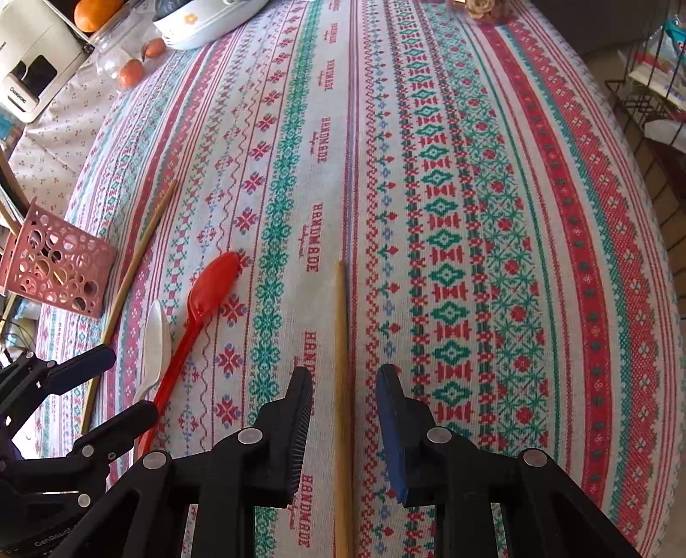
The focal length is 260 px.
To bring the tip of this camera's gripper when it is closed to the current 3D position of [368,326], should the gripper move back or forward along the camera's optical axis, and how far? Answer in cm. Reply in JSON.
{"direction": "forward", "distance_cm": 1.9}

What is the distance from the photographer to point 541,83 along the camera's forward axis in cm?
15.1

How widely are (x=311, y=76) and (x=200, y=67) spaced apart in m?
0.186

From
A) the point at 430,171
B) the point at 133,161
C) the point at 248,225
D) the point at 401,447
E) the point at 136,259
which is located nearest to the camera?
the point at 401,447

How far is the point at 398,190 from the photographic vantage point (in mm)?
163

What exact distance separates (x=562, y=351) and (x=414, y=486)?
0.095 metres

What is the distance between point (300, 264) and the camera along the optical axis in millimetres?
168

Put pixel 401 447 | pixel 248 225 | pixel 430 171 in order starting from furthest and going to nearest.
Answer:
pixel 248 225 → pixel 430 171 → pixel 401 447

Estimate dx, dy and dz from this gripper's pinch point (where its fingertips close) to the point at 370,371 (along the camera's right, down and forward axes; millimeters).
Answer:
(11, 1, 13)

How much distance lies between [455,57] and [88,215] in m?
0.405

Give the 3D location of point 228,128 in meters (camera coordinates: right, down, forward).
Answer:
(-0.095, -0.131, 0.224)

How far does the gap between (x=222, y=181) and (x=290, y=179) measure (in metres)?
0.059

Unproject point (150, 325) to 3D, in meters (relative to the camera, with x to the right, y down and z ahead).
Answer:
(-0.132, 0.025, 0.185)

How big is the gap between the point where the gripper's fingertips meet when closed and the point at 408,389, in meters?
0.029

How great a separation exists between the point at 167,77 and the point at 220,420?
418 mm

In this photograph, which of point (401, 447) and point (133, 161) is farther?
point (133, 161)

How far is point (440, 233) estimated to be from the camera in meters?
0.149

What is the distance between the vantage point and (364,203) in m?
0.167

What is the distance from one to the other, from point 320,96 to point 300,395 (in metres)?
0.205

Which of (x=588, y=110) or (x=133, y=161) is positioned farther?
(x=133, y=161)

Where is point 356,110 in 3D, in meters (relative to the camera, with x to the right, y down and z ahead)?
(0.008, -0.120, 0.188)

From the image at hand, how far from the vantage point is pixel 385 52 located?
19.8 centimetres

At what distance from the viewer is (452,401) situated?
0.413 feet

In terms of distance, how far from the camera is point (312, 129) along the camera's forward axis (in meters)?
0.195

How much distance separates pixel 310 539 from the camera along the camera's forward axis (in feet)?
0.399

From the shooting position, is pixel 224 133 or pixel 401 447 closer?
pixel 401 447

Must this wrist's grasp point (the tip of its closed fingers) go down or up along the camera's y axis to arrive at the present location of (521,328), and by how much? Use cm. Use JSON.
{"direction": "up", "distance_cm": 1.9}
